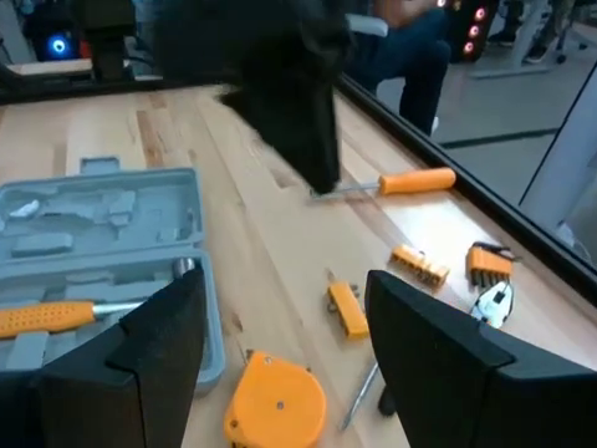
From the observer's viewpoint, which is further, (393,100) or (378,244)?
(393,100)

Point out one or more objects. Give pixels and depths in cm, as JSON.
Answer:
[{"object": "hammer", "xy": [39, 320], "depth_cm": 27.1}]

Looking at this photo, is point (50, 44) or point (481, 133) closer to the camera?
point (50, 44)

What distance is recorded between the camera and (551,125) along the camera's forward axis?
8.416 feet

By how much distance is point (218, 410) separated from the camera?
259 mm

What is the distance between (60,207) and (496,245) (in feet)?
1.398

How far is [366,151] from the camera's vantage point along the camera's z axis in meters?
0.543

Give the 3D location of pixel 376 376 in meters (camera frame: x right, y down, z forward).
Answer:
(0.054, 0.106, 0.289)

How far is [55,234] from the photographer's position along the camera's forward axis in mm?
347

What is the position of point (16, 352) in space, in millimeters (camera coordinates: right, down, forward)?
(-189, 87, 254)

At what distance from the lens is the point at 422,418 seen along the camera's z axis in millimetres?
82

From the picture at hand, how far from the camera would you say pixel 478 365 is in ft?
0.215

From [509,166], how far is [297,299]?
2114 mm

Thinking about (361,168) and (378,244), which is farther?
(361,168)

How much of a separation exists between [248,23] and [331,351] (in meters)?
0.238

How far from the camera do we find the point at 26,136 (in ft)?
1.656

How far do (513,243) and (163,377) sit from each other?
423 mm

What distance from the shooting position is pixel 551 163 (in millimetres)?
1480
